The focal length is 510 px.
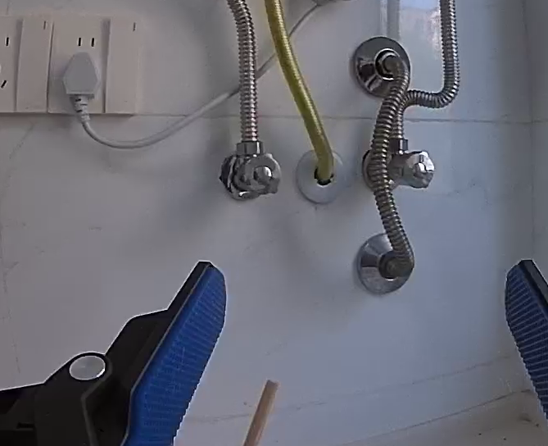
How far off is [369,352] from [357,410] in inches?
2.75

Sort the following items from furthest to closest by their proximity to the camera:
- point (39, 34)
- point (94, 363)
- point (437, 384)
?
point (437, 384)
point (39, 34)
point (94, 363)

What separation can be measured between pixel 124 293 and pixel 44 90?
19.7cm

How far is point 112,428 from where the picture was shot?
2.98 inches

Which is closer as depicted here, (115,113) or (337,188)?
(115,113)

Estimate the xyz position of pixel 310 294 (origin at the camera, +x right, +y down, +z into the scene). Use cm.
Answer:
(3.5, 7.3, 50.7)

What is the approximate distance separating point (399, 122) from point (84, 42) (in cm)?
30.3

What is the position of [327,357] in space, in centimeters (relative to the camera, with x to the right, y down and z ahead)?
(5.2, 14.3, 51.7)

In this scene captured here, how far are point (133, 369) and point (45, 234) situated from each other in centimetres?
39.6

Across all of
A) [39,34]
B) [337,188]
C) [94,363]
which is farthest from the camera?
[337,188]

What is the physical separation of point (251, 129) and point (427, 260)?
246mm

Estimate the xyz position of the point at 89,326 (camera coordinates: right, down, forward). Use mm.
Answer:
(-177, 102, 453)

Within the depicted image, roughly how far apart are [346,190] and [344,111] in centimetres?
8.0

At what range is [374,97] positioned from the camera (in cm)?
50.4

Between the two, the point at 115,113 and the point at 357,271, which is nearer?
the point at 115,113

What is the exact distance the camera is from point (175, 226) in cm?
46.5

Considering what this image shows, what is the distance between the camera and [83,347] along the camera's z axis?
1.484 feet

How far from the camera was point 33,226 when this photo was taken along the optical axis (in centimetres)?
43.1

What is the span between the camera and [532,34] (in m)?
0.542

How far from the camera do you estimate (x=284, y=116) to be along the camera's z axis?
479 mm

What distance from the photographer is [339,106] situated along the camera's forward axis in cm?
49.5

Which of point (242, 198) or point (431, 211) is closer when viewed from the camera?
point (242, 198)

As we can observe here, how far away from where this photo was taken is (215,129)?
0.466 metres
